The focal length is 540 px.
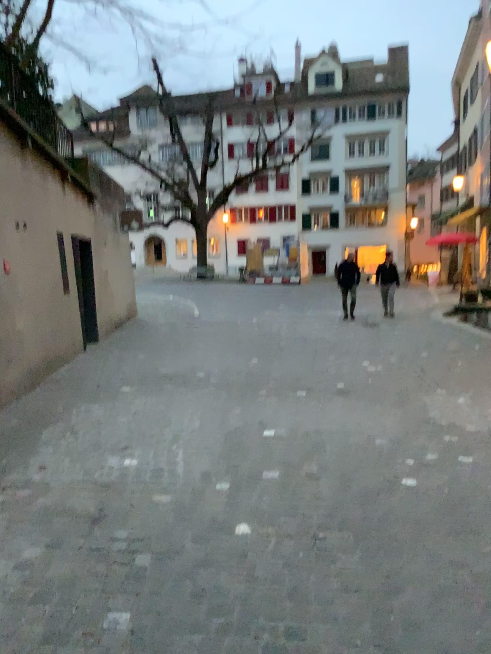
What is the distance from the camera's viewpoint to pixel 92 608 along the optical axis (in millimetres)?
2143

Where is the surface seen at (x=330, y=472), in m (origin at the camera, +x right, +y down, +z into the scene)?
(0.55, 0.98, 3.50)

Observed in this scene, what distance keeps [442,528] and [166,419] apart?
2.55 metres

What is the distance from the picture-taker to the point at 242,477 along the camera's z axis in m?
3.42

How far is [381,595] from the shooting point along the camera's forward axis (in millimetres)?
2223

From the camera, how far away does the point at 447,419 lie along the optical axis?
14.9 feet

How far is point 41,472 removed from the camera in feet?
11.5

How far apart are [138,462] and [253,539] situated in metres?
1.26

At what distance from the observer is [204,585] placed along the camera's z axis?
230cm

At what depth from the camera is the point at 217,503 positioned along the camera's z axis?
3059 mm

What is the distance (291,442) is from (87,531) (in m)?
1.78

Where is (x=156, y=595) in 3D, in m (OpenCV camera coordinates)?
(-0.36, 1.13, 2.22)

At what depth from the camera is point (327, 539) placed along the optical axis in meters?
2.66

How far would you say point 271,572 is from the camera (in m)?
2.39

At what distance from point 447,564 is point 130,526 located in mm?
1534

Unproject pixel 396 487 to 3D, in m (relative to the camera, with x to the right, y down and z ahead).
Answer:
(0.91, 1.00, 3.24)
